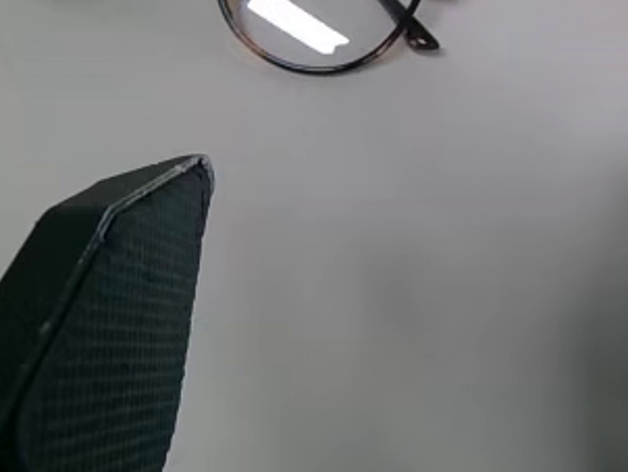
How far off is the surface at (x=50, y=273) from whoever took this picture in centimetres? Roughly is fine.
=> approx. 7 centimetres
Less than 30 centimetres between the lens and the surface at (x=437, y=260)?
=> yes
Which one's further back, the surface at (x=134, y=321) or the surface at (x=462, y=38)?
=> the surface at (x=462, y=38)
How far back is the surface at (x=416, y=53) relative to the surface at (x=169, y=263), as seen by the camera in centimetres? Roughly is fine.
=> approx. 13 centimetres
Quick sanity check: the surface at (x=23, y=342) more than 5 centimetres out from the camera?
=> yes
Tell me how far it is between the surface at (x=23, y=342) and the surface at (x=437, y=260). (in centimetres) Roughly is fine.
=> approx. 13 centimetres
